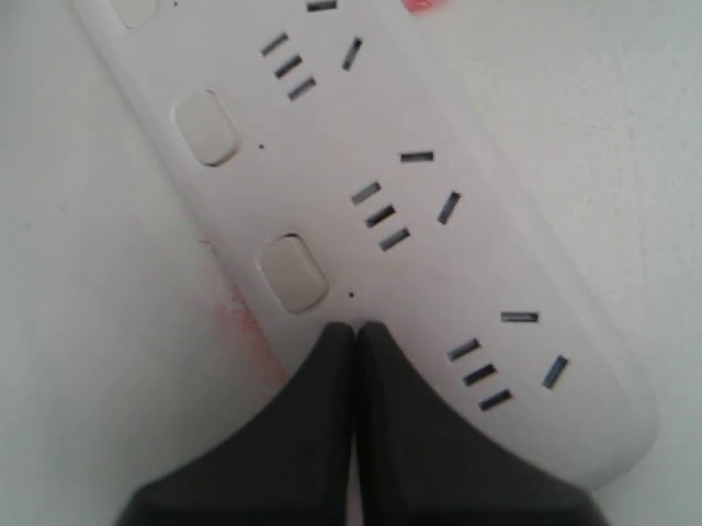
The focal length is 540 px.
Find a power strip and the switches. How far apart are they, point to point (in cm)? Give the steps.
Power strip: pixel (461, 264), depth ≈ 12.3 cm
Switches: pixel (291, 273), depth ≈ 13.3 cm
Difference in the image plane ≈ 4.0 cm
Depth difference = 13.3 − 12.3 = 1.0 cm
Straight-line distance = √(difference in the image plane² + depth difference²) = √(4.0² + 1.0²) = 4.1 cm
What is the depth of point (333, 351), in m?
0.101
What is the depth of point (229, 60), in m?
0.134
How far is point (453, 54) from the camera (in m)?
0.128
